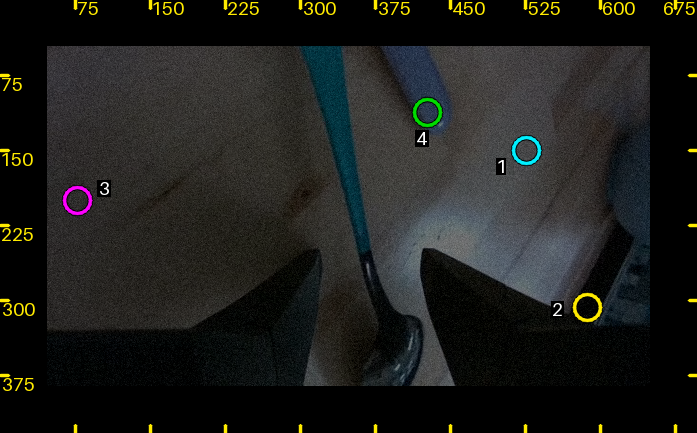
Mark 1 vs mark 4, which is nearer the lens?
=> Mark 4.
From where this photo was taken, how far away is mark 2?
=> Roughly 0.273 meters.
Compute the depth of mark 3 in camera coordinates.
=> Roughly 0.063 meters.
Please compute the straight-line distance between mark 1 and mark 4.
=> Roughly 0.083 meters.
